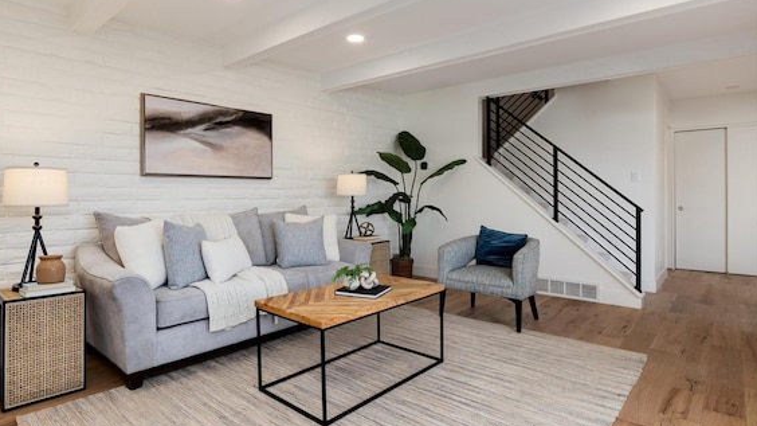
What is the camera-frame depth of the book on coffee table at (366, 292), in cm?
267.2
